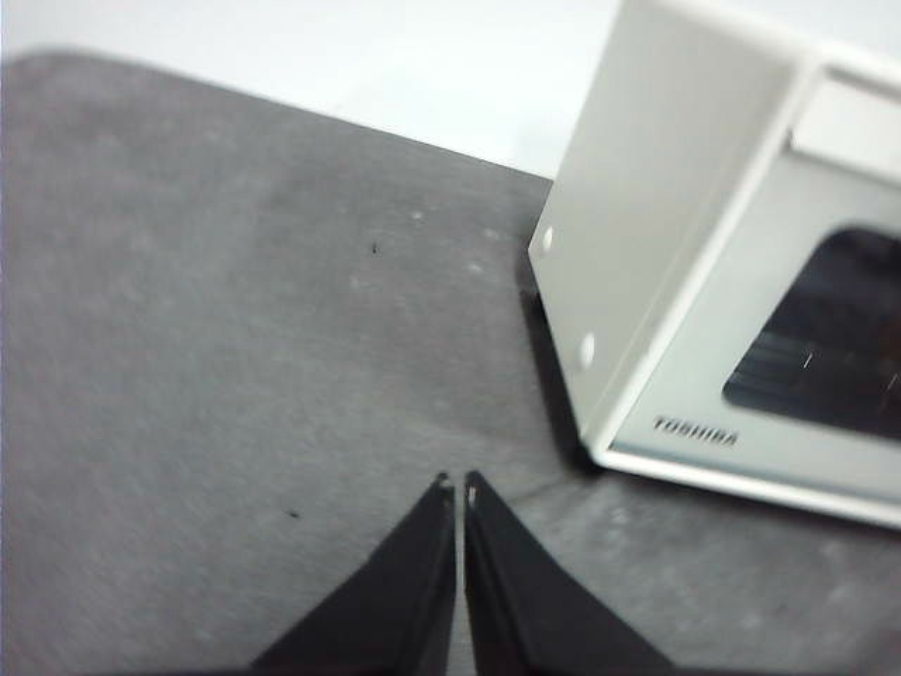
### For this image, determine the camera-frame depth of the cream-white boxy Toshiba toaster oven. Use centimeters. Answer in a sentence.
I'd estimate 22.7 centimetres.

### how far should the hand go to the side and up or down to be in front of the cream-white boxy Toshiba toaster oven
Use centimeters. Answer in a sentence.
You'd go 9.0 centimetres right and 2.2 centimetres up.

